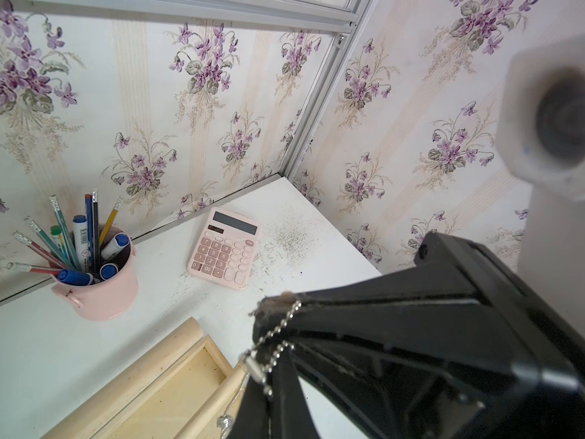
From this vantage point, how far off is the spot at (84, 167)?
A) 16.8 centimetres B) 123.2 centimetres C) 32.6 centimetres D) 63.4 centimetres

C

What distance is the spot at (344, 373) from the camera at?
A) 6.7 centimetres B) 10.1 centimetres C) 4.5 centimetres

B

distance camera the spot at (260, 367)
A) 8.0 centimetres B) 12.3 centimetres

A

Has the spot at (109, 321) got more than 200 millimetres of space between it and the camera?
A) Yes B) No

A

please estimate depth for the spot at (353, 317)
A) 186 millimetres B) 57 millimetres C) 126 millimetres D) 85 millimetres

D

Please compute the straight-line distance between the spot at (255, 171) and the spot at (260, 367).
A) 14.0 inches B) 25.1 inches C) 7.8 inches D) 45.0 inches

B

